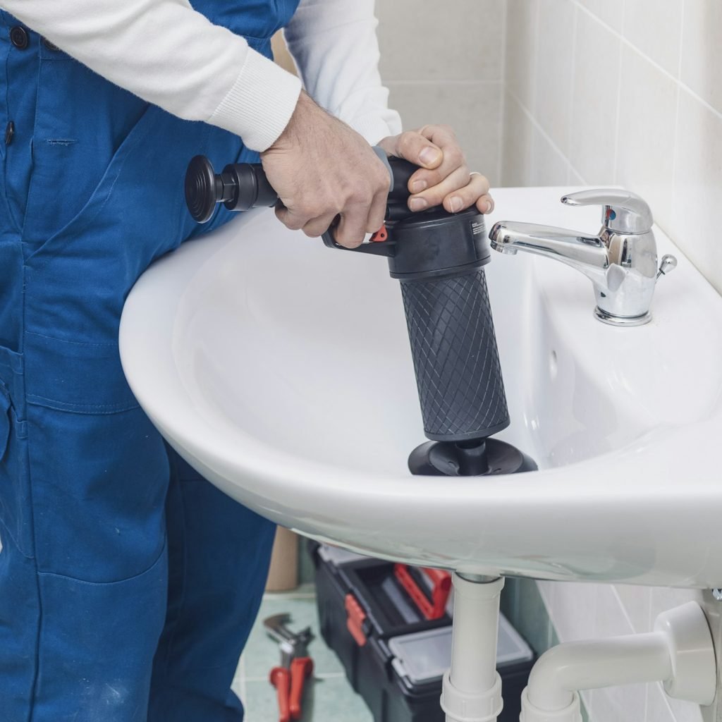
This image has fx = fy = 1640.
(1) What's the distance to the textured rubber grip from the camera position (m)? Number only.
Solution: 1.32
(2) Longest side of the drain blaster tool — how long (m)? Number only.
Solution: 0.37
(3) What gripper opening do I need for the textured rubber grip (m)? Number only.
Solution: 0.07
